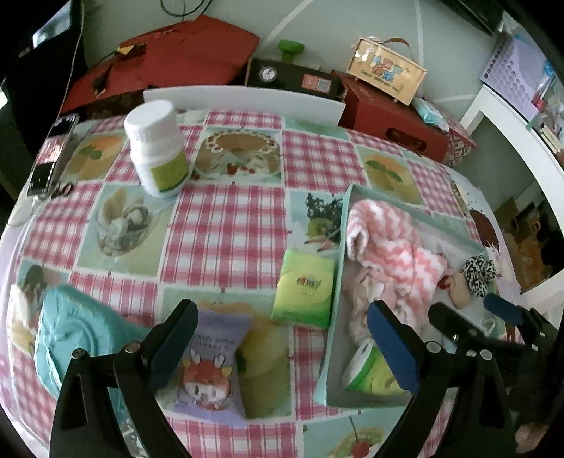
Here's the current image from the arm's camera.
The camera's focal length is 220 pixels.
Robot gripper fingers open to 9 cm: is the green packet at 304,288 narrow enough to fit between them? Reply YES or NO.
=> YES
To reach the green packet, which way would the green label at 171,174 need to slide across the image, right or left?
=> right
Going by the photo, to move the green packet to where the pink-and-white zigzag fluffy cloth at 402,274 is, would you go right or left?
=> right
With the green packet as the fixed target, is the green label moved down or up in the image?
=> down
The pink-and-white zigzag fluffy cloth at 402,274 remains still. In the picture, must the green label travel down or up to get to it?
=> down
